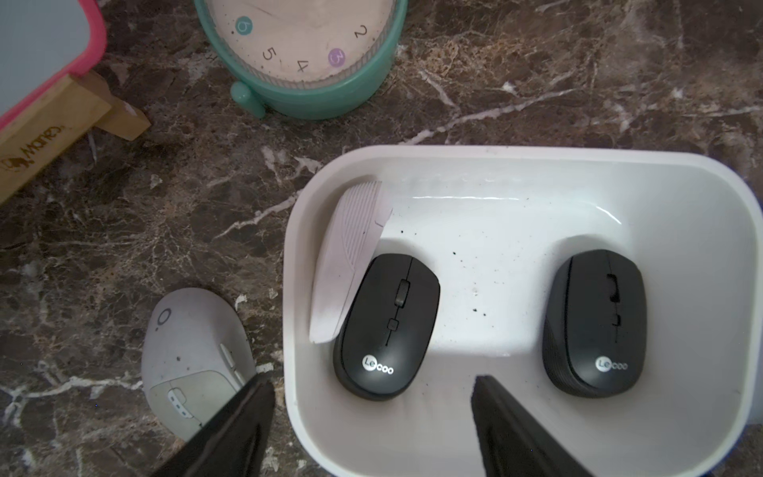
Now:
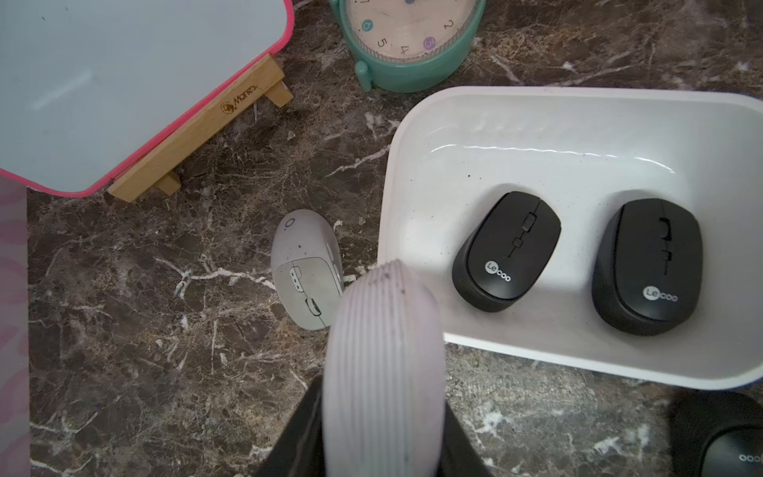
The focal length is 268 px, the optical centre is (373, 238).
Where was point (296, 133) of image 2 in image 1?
[163, 178]
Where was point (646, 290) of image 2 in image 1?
[599, 361]
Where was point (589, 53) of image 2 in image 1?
[531, 72]
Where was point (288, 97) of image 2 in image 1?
[141, 125]
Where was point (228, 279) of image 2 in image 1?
[88, 391]
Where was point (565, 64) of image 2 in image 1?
[505, 86]
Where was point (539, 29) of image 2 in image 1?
[474, 38]
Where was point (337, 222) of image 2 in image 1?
[240, 298]
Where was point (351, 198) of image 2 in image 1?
[255, 265]
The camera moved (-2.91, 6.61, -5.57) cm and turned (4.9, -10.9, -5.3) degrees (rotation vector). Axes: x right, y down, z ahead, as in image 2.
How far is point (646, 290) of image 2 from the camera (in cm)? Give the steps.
In image 1: (599, 361)
Lens distortion: small
Without the rotation = (599, 361) rotated by (-4.9, 10.9, 5.3) degrees = (704, 451)
Parallax in y = 451 - 290 = 161 px
Pixels from centre = 451 - 238 = 213 px
Depth = (focal length · move down - pixels from centre · move ahead) / parallax = (268 · 6.61 - 213 · (-5.57)) / 161 = (1771.48 - (-1186.41)) / 161 = 2957.89 / 161 = 18.4 cm
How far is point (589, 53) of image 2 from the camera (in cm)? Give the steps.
In image 1: (531, 72)
Lens distortion: small, but non-square pixels can throw off triangulation
Depth by eye ≈ 22.8 cm
